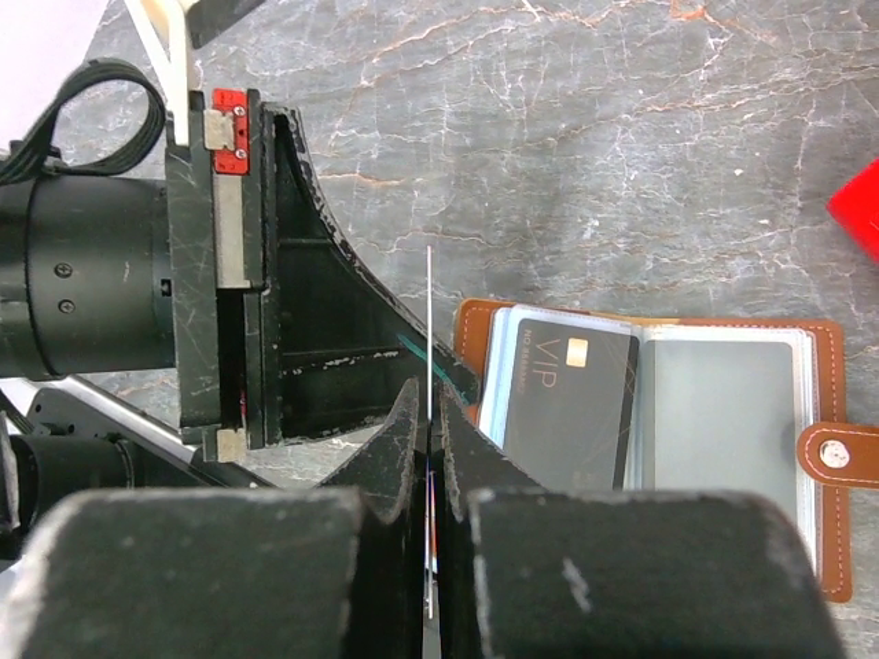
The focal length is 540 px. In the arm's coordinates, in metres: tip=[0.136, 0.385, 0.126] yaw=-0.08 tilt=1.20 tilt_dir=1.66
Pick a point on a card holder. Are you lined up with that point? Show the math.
Card holder: at (841, 445)
Going straight down, the gripper lands at: (501, 420)
Error right in the image ≈ 0.115 m
Error up in the image ≈ -0.014 m
Image right, in the arm's axes = (cos(yaw), sin(yaw)) = (cos(-0.08), sin(-0.08)) = (0.997, -0.080)
Image up, in the arm's axes = (-sin(yaw), cos(yaw)) = (0.080, 0.997)
Move = error right × image right + error up × image up = 0.115 × (0.997, -0.080) + (-0.014) × (0.080, 0.997) = (0.114, -0.023) m
Goal = tip + move = (0.136, 0.385) + (0.114, -0.023) = (0.250, 0.362) m
Distance to move = √(0.114² + (-0.023)²) = 0.116 m
Lined up (within 0.02 m)? 0.116 ≥ 0.02, so no
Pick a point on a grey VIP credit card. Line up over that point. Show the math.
Grey VIP credit card: at (572, 387)
Going straight down, the gripper lands at: (501, 420)
Error right in the image ≈ 0.026 m
Error up in the image ≈ 0.012 m
Image right, in the arm's axes = (cos(yaw), sin(yaw)) = (cos(-0.08), sin(-0.08)) = (0.997, -0.080)
Image up, in the arm's axes = (-sin(yaw), cos(yaw)) = (0.080, 0.997)
Move = error right × image right + error up × image up = 0.026 × (0.997, -0.080) + 0.012 × (0.080, 0.997) = (0.027, 0.010) m
Goal = tip + move = (0.136, 0.385) + (0.027, 0.010) = (0.163, 0.395) m
Distance to move = √(0.027² + 0.010²) = 0.029 m
Lined up to begin with (within 0.02 m)? 0.029 ≥ 0.02, so no
